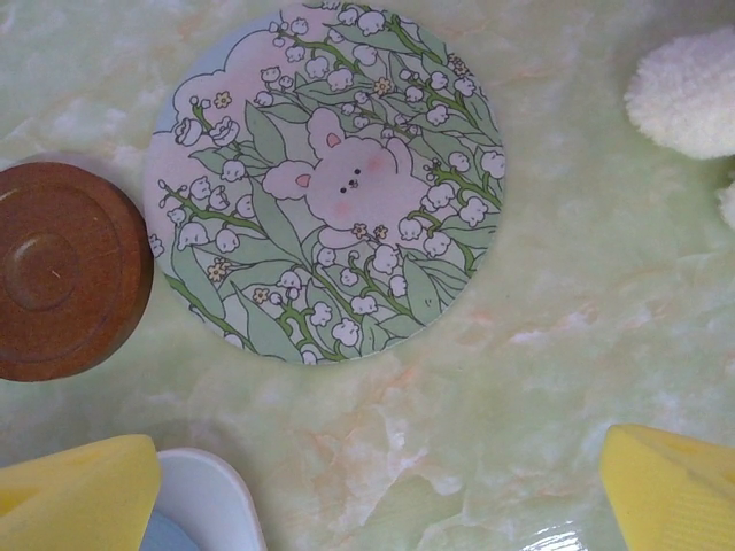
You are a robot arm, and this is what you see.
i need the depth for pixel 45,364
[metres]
approximately 0.214m
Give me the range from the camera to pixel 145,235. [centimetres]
approximately 22.1cm
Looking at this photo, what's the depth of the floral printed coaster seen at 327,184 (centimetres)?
approximately 21.8cm
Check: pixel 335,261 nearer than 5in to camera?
no
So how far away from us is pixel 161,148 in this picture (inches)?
approximately 8.9in
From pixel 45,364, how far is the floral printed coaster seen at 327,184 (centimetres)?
approximately 16.2cm
